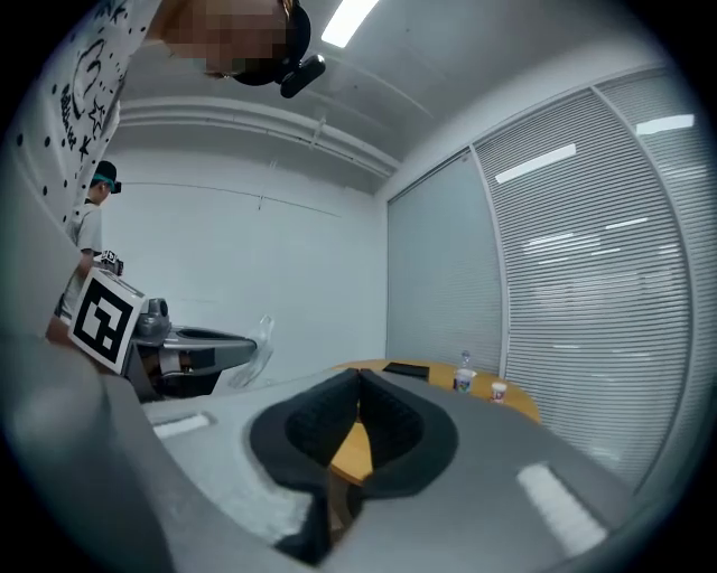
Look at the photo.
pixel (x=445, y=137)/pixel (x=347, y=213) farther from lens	pixel (x=347, y=213)
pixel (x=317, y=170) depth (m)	1.83
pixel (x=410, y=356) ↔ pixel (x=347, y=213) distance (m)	1.71
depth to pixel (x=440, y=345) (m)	1.16
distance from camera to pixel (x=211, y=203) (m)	1.23
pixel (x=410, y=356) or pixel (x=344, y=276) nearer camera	pixel (x=410, y=356)
